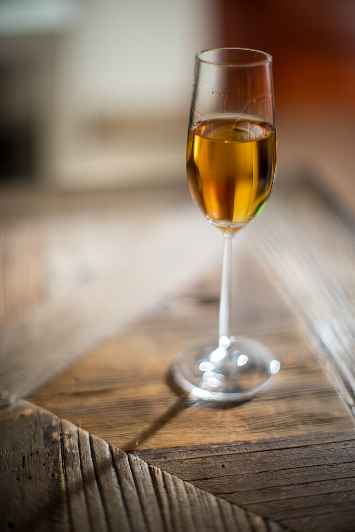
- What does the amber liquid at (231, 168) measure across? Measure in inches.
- approximately 1.8 inches
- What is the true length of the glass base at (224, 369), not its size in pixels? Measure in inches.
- approximately 2.4 inches
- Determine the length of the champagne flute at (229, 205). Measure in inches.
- approximately 7.3 inches
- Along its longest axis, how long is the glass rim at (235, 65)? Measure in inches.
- approximately 1.6 inches
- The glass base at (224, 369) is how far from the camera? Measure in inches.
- approximately 16.4 inches
